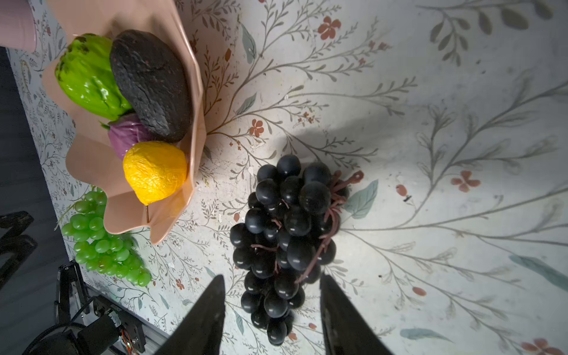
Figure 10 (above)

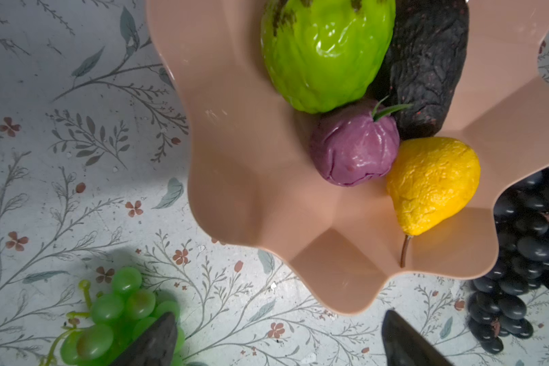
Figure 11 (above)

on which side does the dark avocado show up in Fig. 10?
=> left
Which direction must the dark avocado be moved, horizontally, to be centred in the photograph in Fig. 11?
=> left
